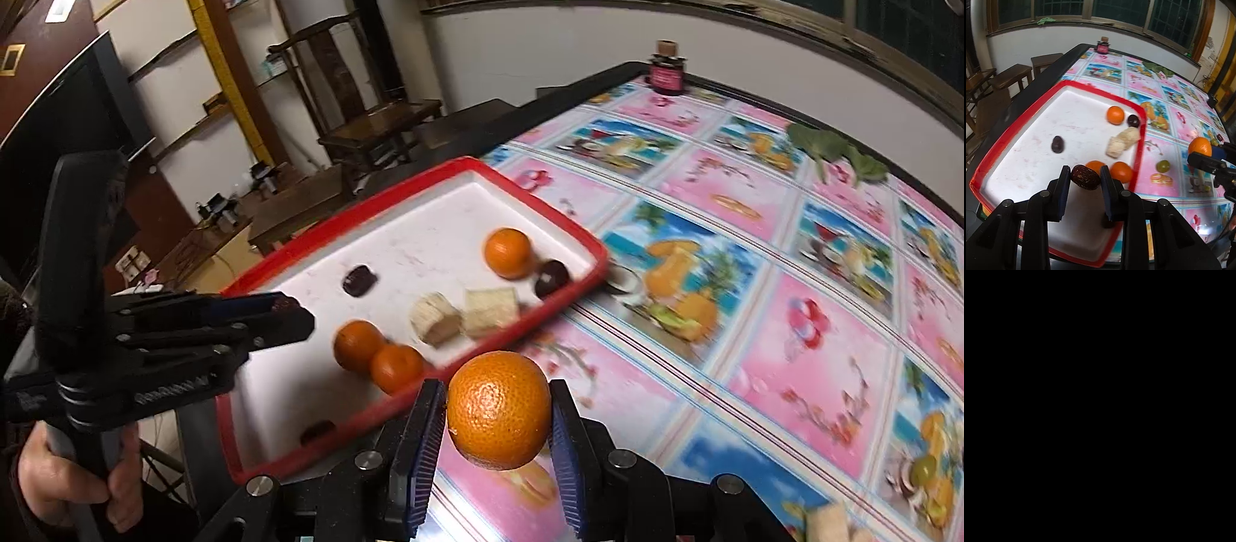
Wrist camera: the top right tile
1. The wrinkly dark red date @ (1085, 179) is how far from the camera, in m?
roughly 0.110 m
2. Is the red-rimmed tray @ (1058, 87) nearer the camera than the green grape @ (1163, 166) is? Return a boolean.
false
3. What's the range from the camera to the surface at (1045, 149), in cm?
roughly 19.0 cm
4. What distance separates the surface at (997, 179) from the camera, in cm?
roughly 13.8 cm
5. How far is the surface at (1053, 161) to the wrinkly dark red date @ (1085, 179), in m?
roughly 0.092 m
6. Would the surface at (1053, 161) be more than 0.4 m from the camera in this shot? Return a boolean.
false
